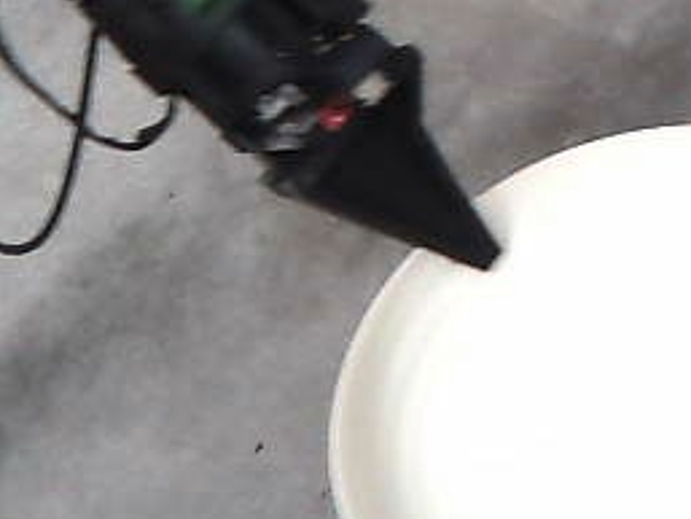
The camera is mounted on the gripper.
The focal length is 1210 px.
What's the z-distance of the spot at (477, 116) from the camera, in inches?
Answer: ~23.2in
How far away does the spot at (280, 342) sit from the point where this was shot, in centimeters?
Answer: ~54.9cm
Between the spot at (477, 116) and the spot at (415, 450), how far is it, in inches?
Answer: ~9.6in
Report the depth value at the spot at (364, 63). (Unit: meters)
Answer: ~0.376m
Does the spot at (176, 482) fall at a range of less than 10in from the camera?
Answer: nope
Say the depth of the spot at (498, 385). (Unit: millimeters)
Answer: ~394mm
